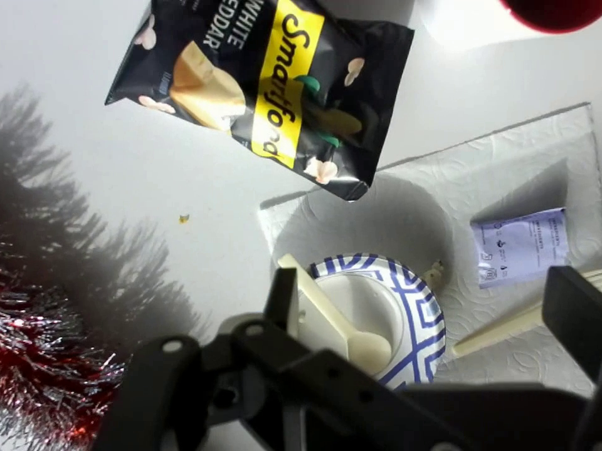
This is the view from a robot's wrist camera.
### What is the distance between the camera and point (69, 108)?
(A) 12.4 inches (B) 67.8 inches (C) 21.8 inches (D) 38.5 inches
A

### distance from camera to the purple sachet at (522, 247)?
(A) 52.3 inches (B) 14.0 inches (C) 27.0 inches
B

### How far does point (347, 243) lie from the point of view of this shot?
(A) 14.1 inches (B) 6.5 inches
A

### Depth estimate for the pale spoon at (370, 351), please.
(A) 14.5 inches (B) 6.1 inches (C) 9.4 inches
A

